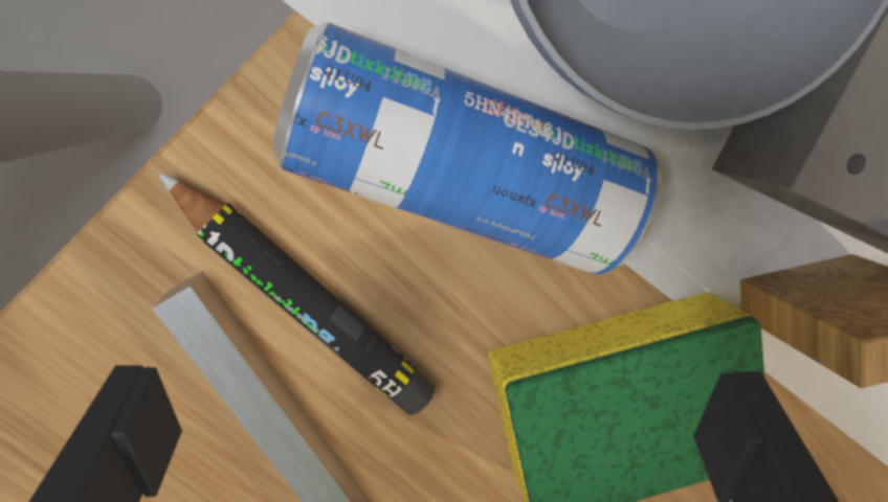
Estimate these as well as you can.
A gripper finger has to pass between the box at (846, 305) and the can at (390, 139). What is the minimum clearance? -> 0.08 meters.
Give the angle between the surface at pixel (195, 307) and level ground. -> 0 degrees.
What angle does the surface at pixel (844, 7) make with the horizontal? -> 76 degrees.
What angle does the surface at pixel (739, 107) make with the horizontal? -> 81 degrees.
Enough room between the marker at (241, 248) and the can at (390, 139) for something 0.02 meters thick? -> Yes.
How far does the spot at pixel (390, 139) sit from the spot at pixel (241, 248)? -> 0.08 meters.
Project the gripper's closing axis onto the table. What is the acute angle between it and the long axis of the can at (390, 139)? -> 20 degrees.
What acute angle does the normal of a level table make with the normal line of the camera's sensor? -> 17 degrees.
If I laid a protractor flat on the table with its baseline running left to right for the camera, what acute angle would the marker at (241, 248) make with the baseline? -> 46 degrees.
